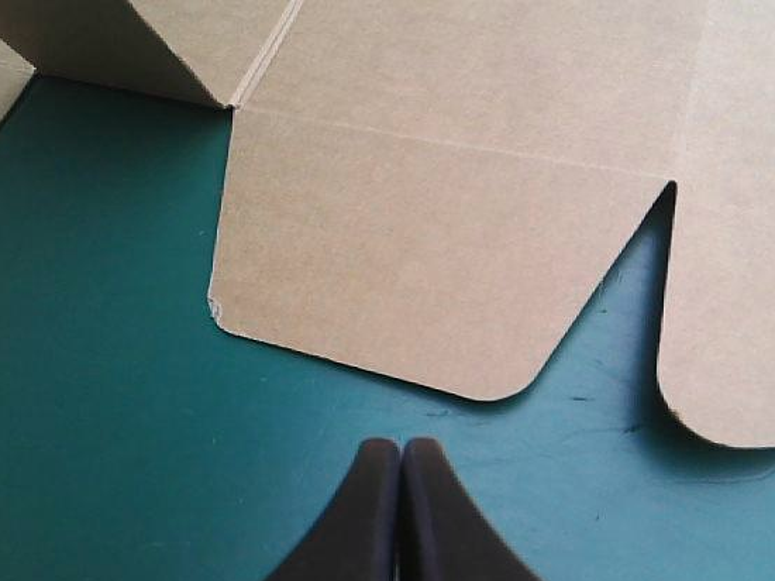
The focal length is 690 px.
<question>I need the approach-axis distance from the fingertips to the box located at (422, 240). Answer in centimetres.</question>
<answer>15.3 cm</answer>
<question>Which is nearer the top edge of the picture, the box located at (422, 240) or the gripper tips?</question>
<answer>the box located at (422, 240)</answer>
